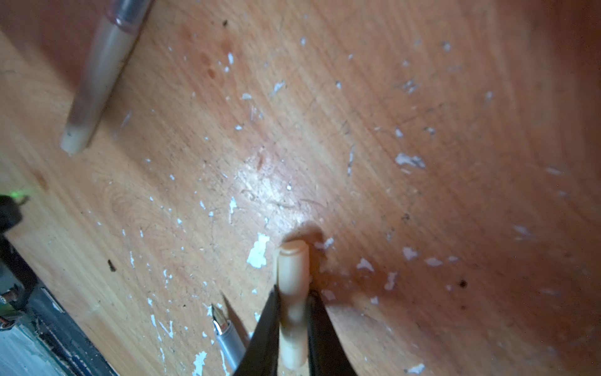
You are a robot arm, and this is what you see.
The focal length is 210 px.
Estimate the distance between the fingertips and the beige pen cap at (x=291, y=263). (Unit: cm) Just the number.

2

